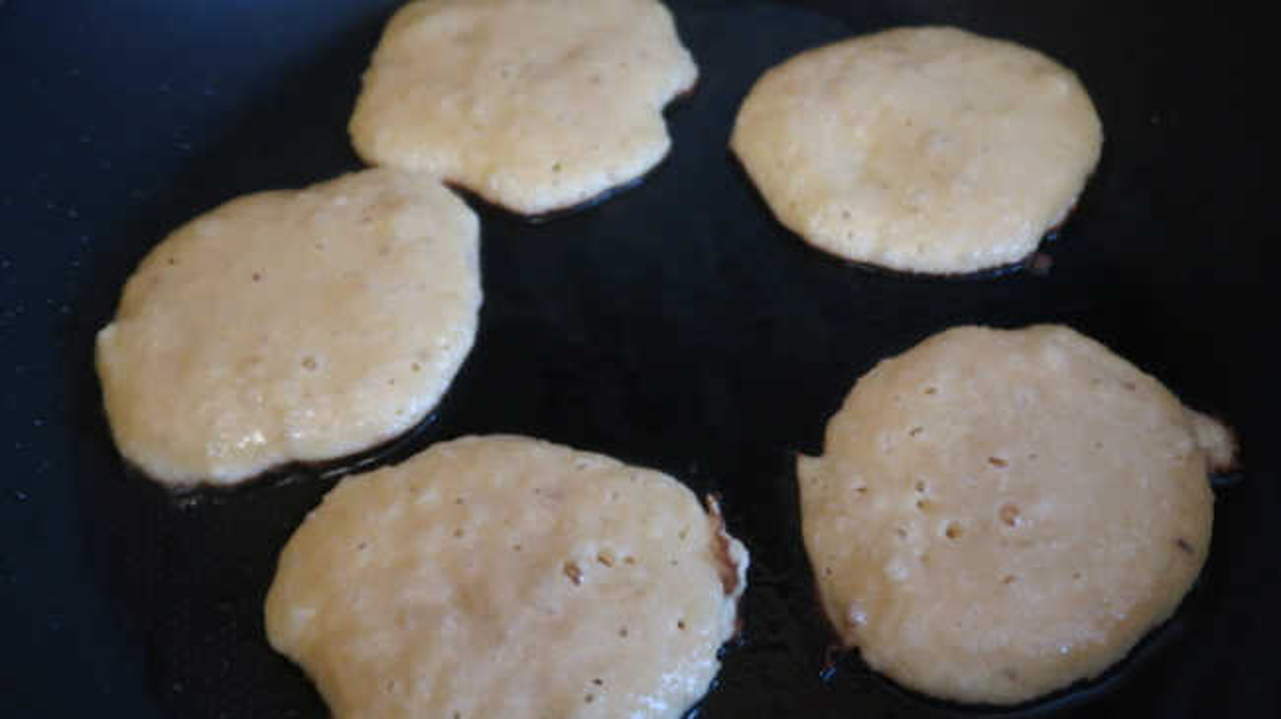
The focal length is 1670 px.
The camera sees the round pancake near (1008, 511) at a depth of 32.0 centimeters.
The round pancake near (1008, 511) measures 8.3 centimeters across.
